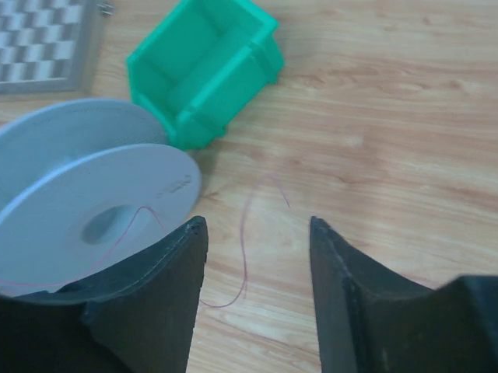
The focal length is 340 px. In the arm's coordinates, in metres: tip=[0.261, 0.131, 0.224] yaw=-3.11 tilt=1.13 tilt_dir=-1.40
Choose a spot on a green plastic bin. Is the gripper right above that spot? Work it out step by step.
Green plastic bin: at (208, 60)
Spot straight below the gripper: (323, 247)
Gap right in the picture: about -0.140 m
Gap up in the picture: about 0.247 m
Picture right, in the arm's axes = (cos(yaw), sin(yaw)) = (cos(-3.11), sin(-3.11)) = (-1.000, -0.032)
Picture up, in the arm's axes = (-sin(yaw), cos(yaw)) = (0.032, -1.000)
Move = gap right * picture right + gap up * picture up = -0.140 * (-1.000, -0.032) + 0.247 * (0.032, -1.000) = (0.148, -0.243) m
New position = tip + move = (0.261, 0.131) + (0.148, -0.243) = (0.409, -0.112) m
Distance to move = sqrt(0.148^2 + (-0.243)^2) = 0.285 m
Lined up (within 0.02 m)? 0.285 >= 0.02, so no
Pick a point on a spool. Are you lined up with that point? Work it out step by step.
Spool: at (56, 180)
Spot straight below the gripper: (323, 247)
Gap right in the picture: about -0.158 m
Gap up in the picture: about 0.040 m
Picture right, in the arm's axes = (cos(yaw), sin(yaw)) = (cos(-3.11), sin(-3.11)) = (-1.000, -0.032)
Picture up, in the arm's axes = (-sin(yaw), cos(yaw)) = (0.032, -1.000)
Move = gap right * picture right + gap up * picture up = -0.158 * (-1.000, -0.032) + 0.040 * (0.032, -1.000) = (0.159, -0.035) m
New position = tip + move = (0.261, 0.131) + (0.159, -0.035) = (0.420, 0.096) m
Distance to move = sqrt(0.159^2 + (-0.035)^2) = 0.163 m
Lined up (within 0.02 m)? 0.163 >= 0.02, so no
